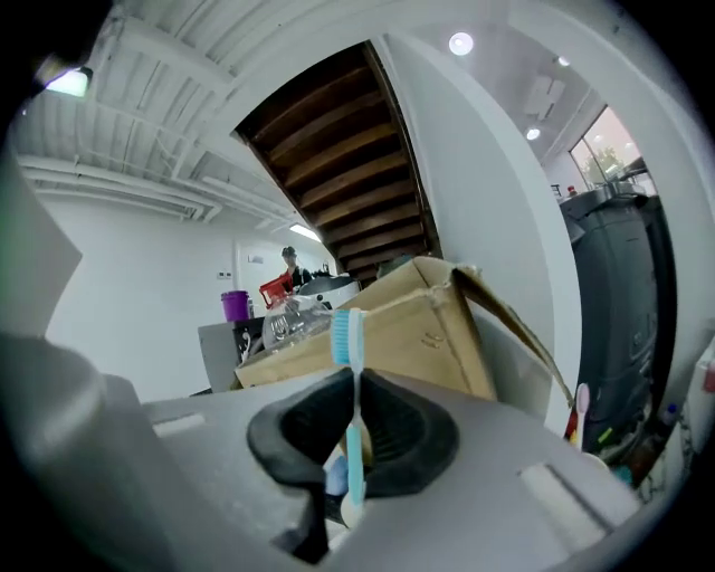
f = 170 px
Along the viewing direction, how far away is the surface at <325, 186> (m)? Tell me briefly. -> Maybe 1.56 m.
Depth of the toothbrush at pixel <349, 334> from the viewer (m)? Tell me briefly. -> Approximately 0.10 m.
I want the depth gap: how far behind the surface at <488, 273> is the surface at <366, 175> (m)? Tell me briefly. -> Around 0.72 m, I think.
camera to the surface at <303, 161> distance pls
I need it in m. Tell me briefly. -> 1.38 m from the camera.
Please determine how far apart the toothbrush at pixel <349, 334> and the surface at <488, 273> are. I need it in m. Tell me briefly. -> About 0.85 m apart.
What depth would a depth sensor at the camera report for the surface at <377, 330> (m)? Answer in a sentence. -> That's 0.15 m.
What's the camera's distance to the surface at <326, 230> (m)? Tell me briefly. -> Maybe 2.04 m.
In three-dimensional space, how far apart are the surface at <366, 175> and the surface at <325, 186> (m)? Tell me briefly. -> ~0.44 m
